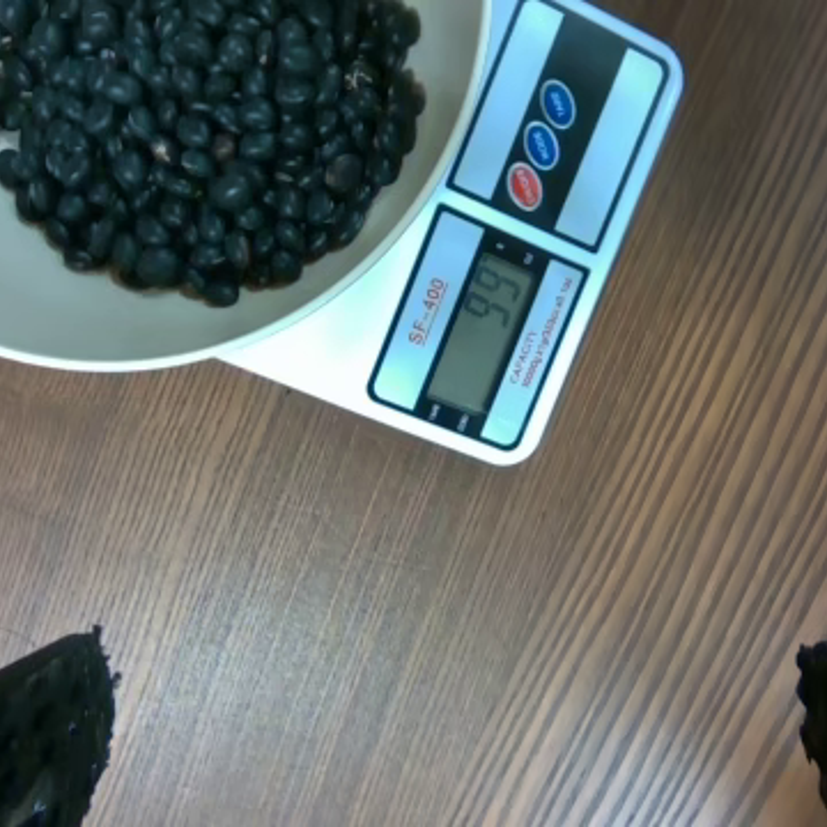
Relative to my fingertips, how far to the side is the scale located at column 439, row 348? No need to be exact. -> left by 1 cm
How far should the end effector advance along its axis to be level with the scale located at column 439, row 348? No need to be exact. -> 16 cm
